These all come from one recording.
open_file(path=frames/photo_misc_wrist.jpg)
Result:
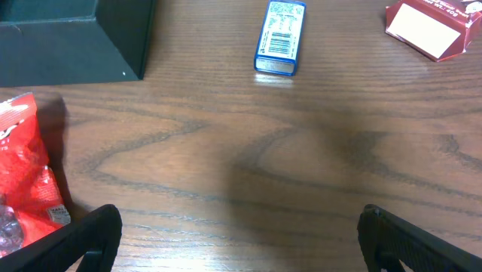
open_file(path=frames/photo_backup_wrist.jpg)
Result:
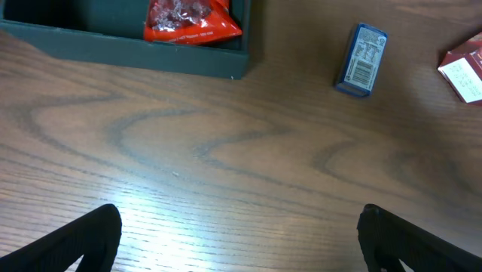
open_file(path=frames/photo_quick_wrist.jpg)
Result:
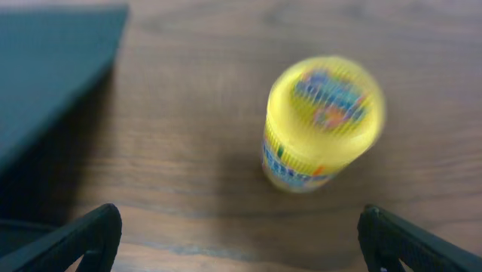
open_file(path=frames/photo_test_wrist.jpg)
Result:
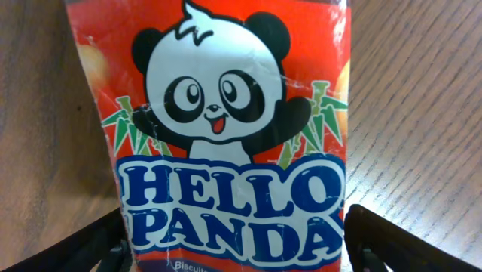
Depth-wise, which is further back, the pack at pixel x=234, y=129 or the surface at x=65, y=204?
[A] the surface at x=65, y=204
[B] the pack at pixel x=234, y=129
[A] the surface at x=65, y=204

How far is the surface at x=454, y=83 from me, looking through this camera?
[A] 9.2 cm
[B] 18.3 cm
[A] 9.2 cm

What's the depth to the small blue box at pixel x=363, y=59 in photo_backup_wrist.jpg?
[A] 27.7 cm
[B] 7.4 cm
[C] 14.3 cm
[A] 27.7 cm

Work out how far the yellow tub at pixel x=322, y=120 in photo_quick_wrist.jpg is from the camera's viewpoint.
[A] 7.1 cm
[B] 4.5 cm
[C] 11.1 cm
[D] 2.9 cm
[C] 11.1 cm

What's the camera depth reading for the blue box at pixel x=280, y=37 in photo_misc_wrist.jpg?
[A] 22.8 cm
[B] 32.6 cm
[A] 22.8 cm

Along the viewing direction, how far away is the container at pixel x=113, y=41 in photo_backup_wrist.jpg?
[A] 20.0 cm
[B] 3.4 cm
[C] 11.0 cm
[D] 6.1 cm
[A] 20.0 cm

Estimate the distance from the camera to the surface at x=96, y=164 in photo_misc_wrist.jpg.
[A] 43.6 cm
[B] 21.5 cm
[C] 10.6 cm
[B] 21.5 cm

